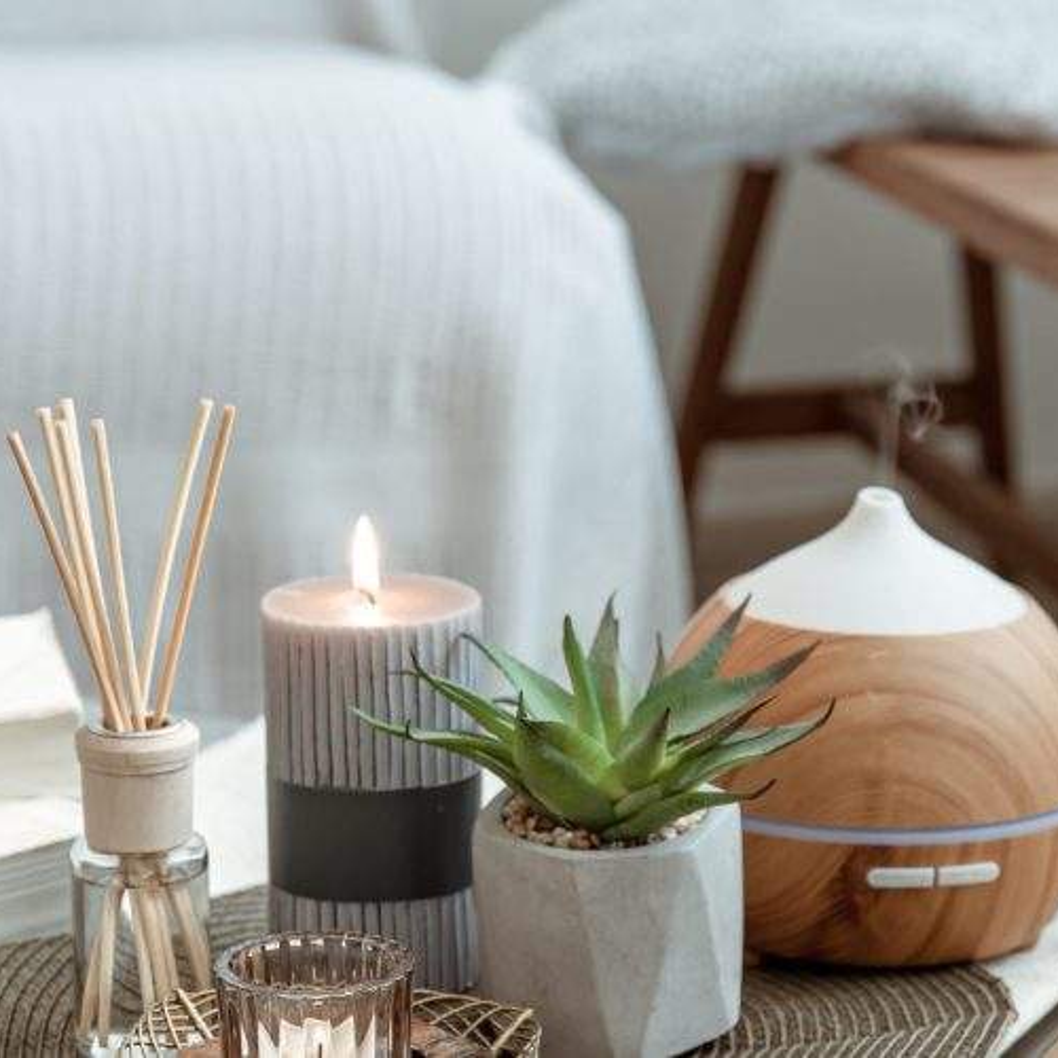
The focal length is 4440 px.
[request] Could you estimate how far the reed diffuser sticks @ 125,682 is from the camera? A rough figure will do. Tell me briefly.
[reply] Around 5 ft.
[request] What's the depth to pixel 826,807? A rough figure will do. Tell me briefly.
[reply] Somewhere near 5 ft.
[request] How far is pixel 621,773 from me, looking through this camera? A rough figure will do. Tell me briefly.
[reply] Somewhere near 4 ft.
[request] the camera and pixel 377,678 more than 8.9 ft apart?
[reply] no
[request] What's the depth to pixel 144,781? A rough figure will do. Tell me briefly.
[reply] Close to 4 ft.
